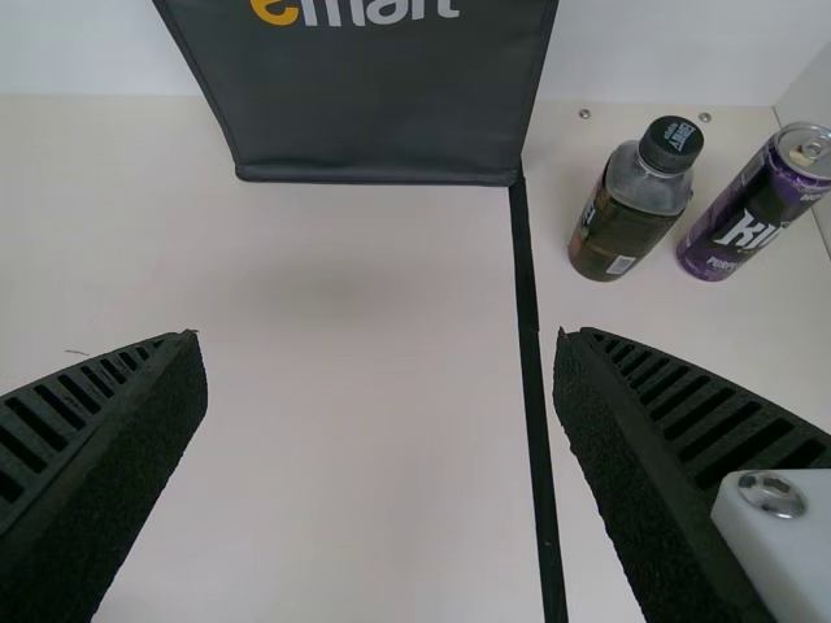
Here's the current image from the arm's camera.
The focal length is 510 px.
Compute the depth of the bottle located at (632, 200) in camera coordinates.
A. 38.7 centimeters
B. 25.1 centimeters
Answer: A
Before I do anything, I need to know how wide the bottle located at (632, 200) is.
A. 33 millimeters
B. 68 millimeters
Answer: B
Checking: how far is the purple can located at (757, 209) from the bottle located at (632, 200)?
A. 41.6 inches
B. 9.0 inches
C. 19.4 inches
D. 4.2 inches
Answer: D
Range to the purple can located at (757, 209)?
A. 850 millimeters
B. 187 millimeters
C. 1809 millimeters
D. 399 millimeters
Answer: D
